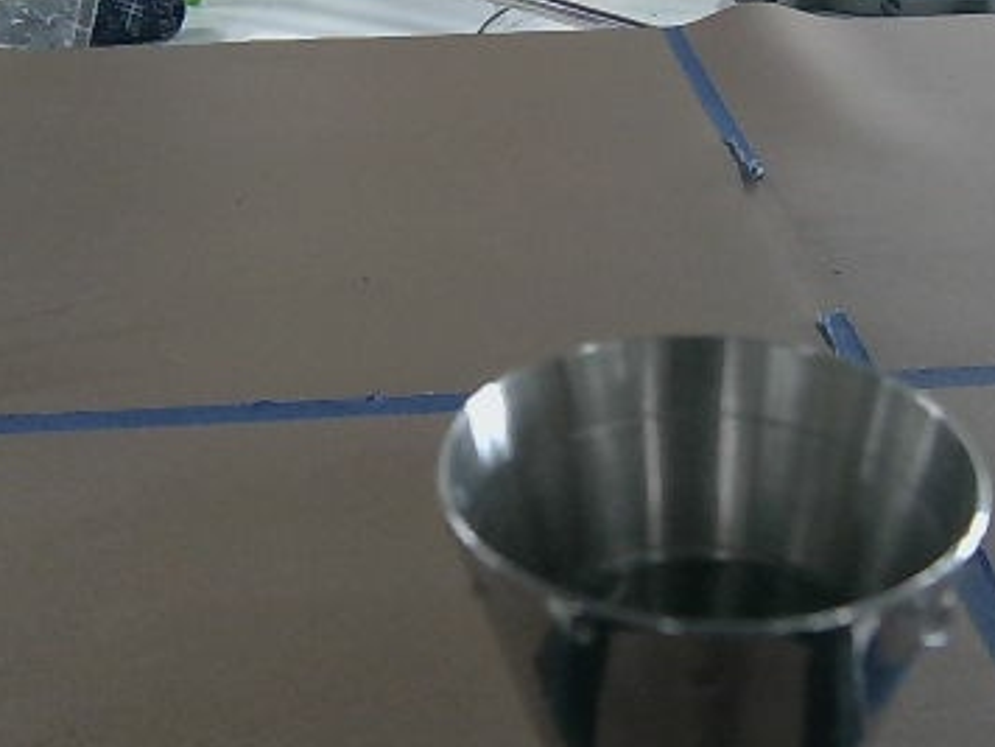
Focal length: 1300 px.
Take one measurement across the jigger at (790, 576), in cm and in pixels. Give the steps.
Actual size ~ 4.3 cm
Endpoints: (520, 690), (987, 494)
Apparent size = sqrt((987 - 520)**2 + (690 - 494)**2) = 506 px
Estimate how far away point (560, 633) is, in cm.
10.3
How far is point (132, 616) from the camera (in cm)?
27.3
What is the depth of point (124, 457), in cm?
33.0
